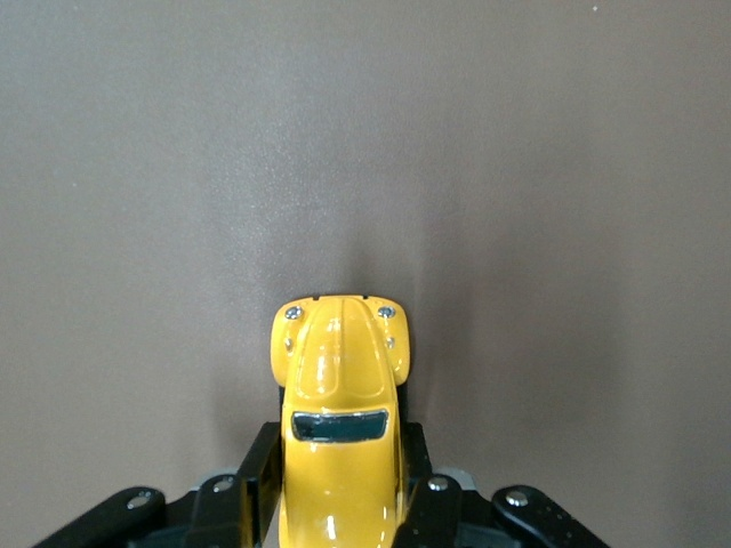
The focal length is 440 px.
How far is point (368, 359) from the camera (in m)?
0.14
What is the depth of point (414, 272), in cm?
16.2
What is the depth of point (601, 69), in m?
0.16
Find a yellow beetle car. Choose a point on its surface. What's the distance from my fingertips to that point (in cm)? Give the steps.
Where the fingertips would meet: at (341, 446), depth ≈ 16.4 cm
Yellow beetle car: at (338, 345), depth ≈ 14.0 cm
Ahead = object depth − fingertip depth = 14.0 − 16.4 = -2.4 cm
Right of the fingertips ≈ 0.1 cm
Down from the fingertips ≈ -4.1 cm
Distance = √(ahead² + right² + down²) = √((-2.4)² + 0.1² + (-4.1)²) = 4.8 cm
